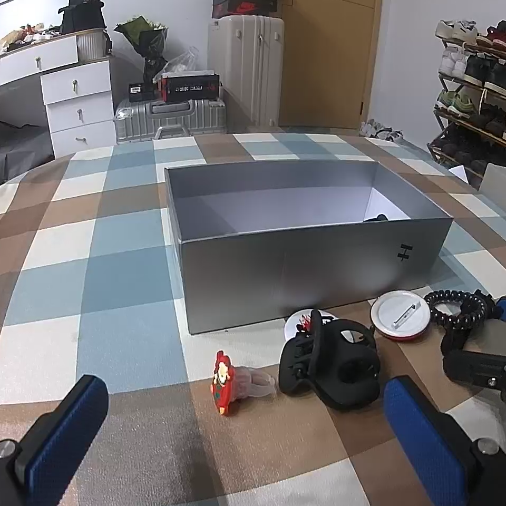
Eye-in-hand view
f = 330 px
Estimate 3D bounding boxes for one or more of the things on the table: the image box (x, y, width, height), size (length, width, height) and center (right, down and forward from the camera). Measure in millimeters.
1. red figurine clip: [211, 351, 64, 64]; [29, 23, 24]; [-4, 63, 145] mm

